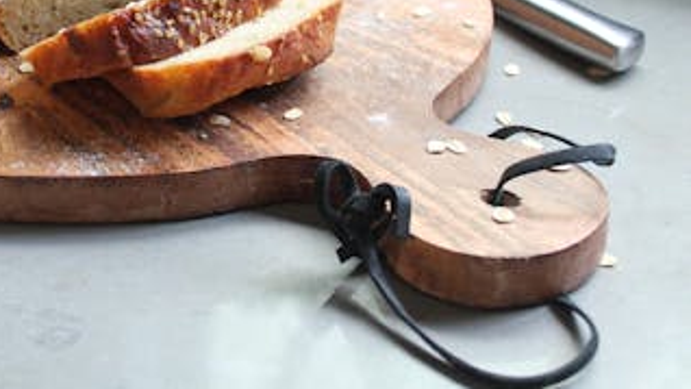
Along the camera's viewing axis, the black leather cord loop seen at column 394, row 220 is 66.1 centimetres out.
